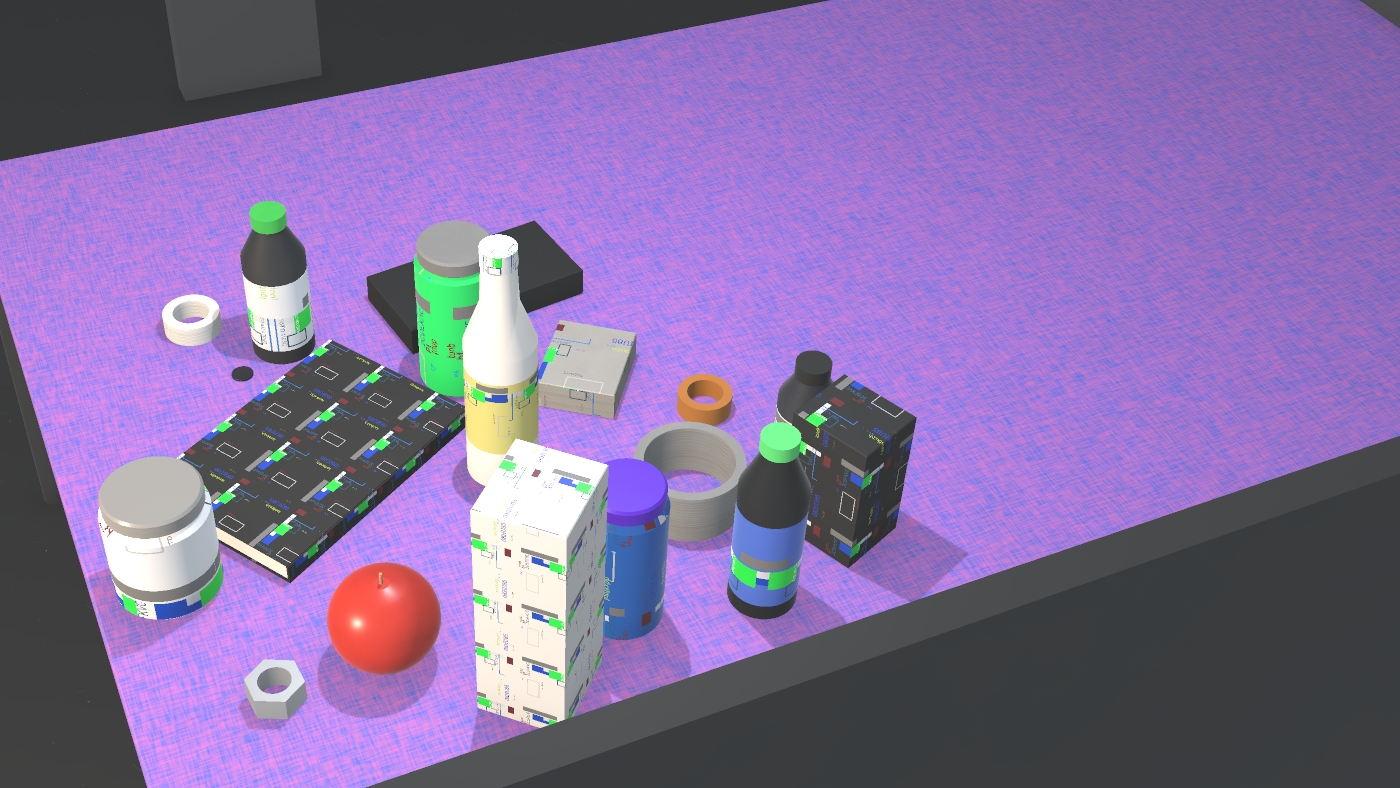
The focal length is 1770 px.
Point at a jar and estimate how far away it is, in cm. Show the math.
Location: (160, 537)
Edge pixels: (142, 458), (180, 616)
Span in the image = sqrt((180 - 142)**2 + (616 - 458)**2) = 163 px
Physical span ~ 12.4 cm
Distance = focal length * physical span / span in the image = 1770 * 12.4 / 163 = 134.7 cm
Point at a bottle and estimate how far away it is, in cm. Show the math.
Location: (769, 526)
Edge pixels: (734, 516), (806, 524)
Span in the image = sqrt((806 - 734)**2 + (524 - 516)**2) = 72 px
Physical span ~ 5.5 cm
Distance = focal length * physical span / span in the image = 1770 * 5.5 / 72 = 135.2 cm
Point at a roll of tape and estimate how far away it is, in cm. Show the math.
Location: (708, 389)
Edge pixels: (677, 396), (731, 402)
Span in the image = sqrt((731 - 677)**2 + (402 - 396)**2) = 54 px
Physical span ~ 4.7 cm
Distance = focal length * physical span / span in the image = 1770 * 4.7 / 54 = 154.1 cm
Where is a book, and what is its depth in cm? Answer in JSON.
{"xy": [317, 455], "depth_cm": 147.1}
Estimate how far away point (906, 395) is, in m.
1.601
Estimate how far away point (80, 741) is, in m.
2.062
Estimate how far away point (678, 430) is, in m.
1.480
